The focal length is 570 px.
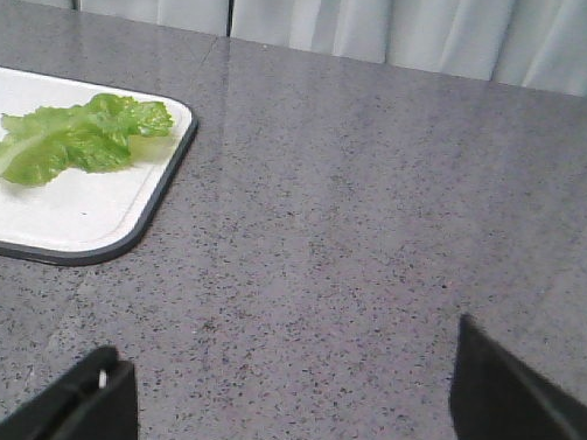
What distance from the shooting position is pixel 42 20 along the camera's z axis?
677 millimetres

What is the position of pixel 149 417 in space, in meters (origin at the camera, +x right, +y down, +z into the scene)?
(-0.072, 0.099, 0.286)

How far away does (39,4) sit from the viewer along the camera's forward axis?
71.8 centimetres

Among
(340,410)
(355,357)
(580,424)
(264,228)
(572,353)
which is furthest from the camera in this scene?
(264,228)

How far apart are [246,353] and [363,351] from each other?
0.070 m

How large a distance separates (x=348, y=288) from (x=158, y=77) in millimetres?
342

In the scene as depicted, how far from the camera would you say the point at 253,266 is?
1.272 feet

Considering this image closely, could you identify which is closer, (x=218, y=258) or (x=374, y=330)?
(x=374, y=330)

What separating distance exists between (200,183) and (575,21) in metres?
0.492

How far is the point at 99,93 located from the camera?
19.81 inches

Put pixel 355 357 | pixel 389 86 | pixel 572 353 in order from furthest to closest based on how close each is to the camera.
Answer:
pixel 389 86, pixel 572 353, pixel 355 357

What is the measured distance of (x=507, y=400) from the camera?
0.297 feet

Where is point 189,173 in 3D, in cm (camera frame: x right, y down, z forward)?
(-8.5, -3.8, 46.9)

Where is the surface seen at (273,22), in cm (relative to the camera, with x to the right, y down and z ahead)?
(-2.5, -24.5, 72.0)

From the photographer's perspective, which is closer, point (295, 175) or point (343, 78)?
point (295, 175)

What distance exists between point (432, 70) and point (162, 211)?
447 mm

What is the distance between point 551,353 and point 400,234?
13.2 centimetres

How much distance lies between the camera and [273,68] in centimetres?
66.9

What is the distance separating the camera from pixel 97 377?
96mm

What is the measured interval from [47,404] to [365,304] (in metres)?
0.301

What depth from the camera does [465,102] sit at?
66.9 cm

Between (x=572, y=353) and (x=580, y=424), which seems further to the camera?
(x=572, y=353)

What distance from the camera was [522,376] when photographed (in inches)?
3.68
